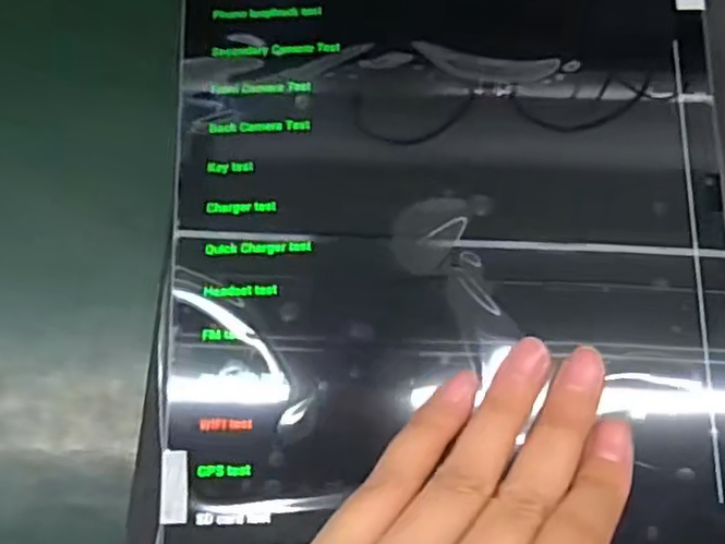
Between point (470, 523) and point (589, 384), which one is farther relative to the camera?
point (589, 384)

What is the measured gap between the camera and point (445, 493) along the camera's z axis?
17.7 cm

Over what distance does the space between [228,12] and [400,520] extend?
0.174 m

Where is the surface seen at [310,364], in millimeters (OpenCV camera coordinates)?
(-15, 28, 214)

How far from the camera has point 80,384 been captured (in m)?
0.257

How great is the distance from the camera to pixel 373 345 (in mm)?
214

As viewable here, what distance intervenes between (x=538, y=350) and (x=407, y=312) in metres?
0.041

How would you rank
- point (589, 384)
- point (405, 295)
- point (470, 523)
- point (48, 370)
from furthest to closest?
point (48, 370), point (405, 295), point (589, 384), point (470, 523)

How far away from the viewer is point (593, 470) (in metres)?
0.182

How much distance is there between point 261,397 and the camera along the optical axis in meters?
0.213

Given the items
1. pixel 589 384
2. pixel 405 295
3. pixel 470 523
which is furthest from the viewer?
pixel 405 295

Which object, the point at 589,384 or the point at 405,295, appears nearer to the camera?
the point at 589,384

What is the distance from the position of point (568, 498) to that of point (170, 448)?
0.112m

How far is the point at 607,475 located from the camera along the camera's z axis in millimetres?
182

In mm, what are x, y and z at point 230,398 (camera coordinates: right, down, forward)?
(-37, 37, 213)

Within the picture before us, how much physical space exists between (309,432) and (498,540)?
0.066m

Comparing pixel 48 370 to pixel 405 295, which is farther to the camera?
pixel 48 370

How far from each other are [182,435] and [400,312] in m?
0.072

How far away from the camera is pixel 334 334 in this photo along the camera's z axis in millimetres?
216

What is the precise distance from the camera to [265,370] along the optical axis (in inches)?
8.52

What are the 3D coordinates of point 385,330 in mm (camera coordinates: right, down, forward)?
(7, 18, 215)

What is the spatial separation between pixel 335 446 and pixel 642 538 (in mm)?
89

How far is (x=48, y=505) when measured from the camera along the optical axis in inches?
9.70
